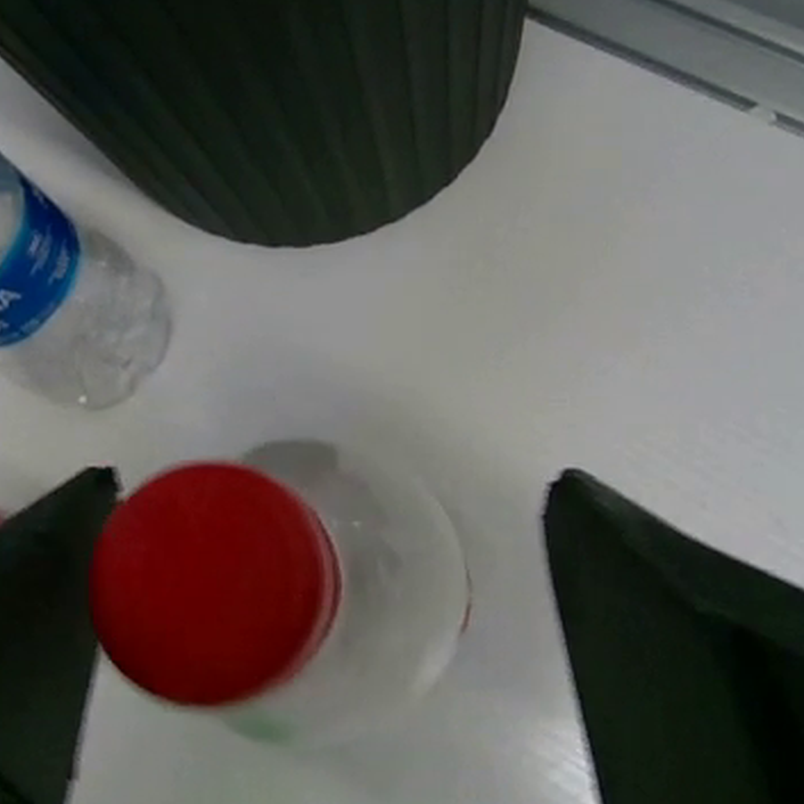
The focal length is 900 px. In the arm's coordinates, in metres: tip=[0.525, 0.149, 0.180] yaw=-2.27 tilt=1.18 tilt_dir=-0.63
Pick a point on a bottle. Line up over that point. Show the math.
Bottle: at (285, 588)
Where the gripper would land: (421, 580)
Gap right in the image ≈ 0.000 m
Gap up in the image ≈ -0.017 m
Image right, in the arm's axes = (cos(yaw), sin(yaw)) = (cos(-2.27), sin(-2.27)) = (-0.644, -0.765)
Image up, in the arm's axes = (-sin(yaw), cos(yaw)) = (0.765, -0.644)
Move = gap right × image right + gap up × image up = 0.000 × (-0.644, -0.765) + (-0.017) × (0.765, -0.644) = (-0.013, 0.011) m
New position = tip + move = (0.525, 0.149) + (-0.013, 0.011) = (0.512, 0.160) m
Distance to move = √((-0.013)² + 0.011²) = 0.017 m
Lined up before moving (within 0.02 m)? 0.017 < 0.02, so yes
